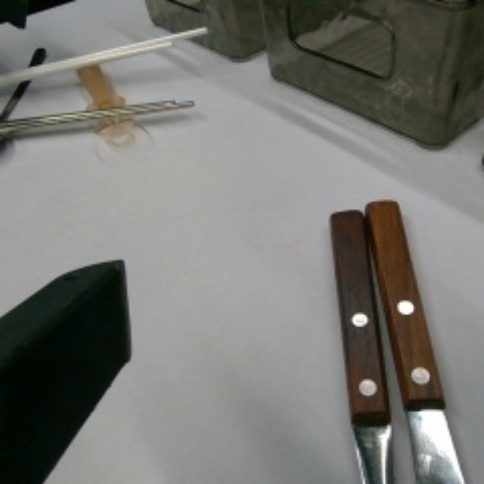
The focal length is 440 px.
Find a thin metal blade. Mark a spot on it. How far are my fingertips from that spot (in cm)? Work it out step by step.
Where the fingertips would meet: pixel (328, 267), depth ≈ 11.2 cm
Thin metal blade: pixel (434, 456), depth ≈ 13.2 cm
Ahead = object depth − fingertip depth = 13.2 − 11.2 = 2.0 cm
Right of the fingertips ≈ 3.4 cm
Down from the fingertips ≈ 5.9 cm
Total distance = √(ahead² + right² + down²) = √(2.0² + 3.4² + 5.9²) = 7.1 cm
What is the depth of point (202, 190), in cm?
24.0
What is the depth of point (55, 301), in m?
0.073
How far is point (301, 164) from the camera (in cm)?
24.6
